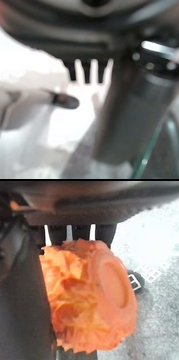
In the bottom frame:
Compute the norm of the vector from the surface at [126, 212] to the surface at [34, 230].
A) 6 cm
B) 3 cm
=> A
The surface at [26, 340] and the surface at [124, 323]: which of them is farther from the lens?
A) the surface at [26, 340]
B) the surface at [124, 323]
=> B
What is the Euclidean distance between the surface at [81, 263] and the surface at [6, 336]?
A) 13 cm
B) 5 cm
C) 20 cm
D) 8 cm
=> B
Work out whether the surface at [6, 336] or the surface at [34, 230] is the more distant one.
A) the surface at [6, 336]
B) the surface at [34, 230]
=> B
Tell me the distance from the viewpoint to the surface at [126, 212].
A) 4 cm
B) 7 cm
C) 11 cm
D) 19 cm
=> B
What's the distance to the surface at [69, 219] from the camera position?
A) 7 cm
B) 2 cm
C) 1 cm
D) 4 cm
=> A
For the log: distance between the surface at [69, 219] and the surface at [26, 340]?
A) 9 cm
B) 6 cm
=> B
